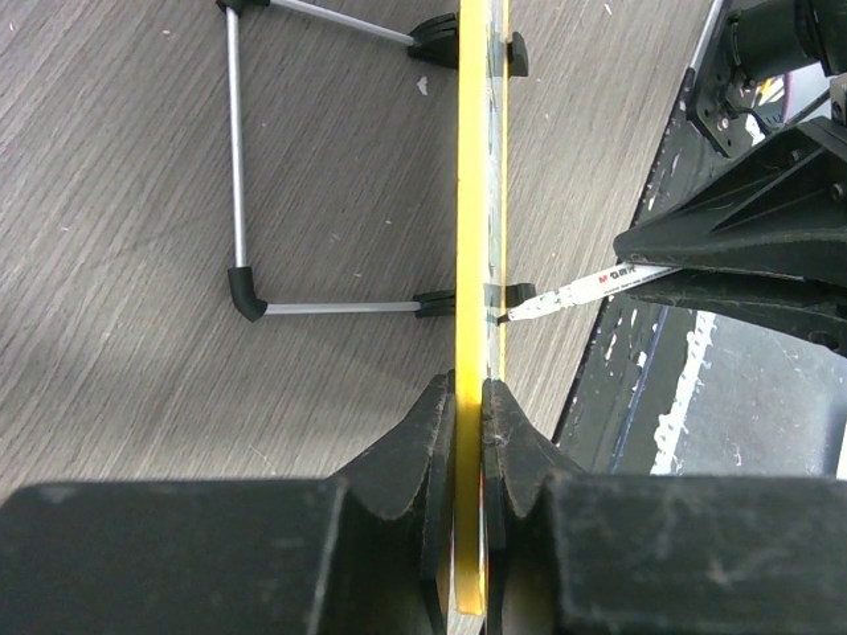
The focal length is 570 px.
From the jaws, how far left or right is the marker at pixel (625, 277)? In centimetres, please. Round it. Right 6cm
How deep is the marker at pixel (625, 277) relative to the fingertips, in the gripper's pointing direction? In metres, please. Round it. Around 0.08m
